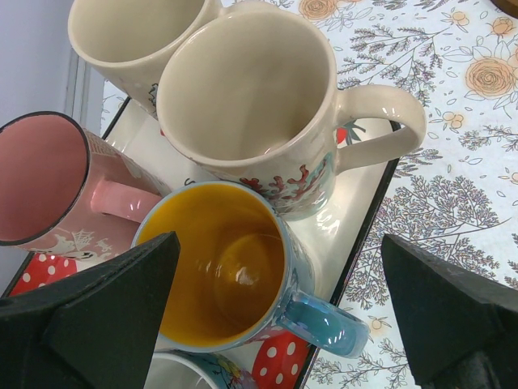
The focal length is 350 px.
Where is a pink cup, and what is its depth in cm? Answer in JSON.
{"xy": [23, 178], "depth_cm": 23.1}
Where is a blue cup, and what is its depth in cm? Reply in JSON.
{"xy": [222, 259], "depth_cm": 27.4}
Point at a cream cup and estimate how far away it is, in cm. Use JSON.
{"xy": [250, 89], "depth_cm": 23.3}
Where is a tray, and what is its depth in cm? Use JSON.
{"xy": [367, 203], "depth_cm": 27.9}
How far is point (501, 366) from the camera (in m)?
0.068
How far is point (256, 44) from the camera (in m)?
0.201
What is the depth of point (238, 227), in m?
0.259
